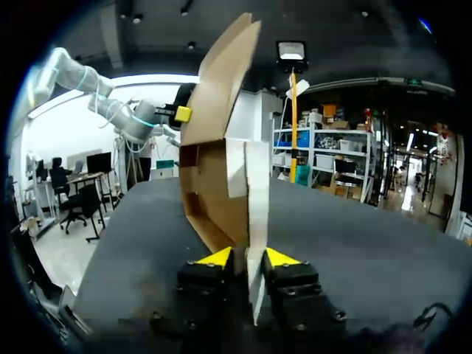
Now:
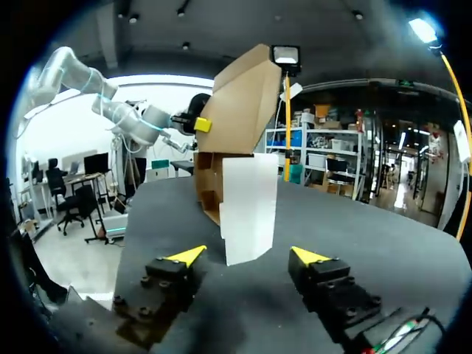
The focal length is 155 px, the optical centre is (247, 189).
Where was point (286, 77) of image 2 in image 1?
[292, 74]
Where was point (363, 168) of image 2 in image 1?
[371, 170]
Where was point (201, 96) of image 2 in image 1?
[189, 85]
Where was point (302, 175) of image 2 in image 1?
[310, 176]
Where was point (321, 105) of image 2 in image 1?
[329, 105]
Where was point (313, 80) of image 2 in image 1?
[321, 79]
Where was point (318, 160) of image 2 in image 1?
[326, 161]
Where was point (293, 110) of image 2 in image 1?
[300, 109]
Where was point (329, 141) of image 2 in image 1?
[337, 141]
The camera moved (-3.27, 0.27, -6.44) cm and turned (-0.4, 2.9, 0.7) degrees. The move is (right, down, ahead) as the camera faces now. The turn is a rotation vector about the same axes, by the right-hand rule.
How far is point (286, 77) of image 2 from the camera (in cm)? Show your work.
Match in image 1: (292, 74)
Lens distortion: too large to triangulate
Estimated depth ≈ 107.8 cm
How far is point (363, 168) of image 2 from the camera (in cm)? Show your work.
Match in image 1: (371, 170)
Lens distortion: too large to triangulate
Estimated depth ≈ 221.1 cm
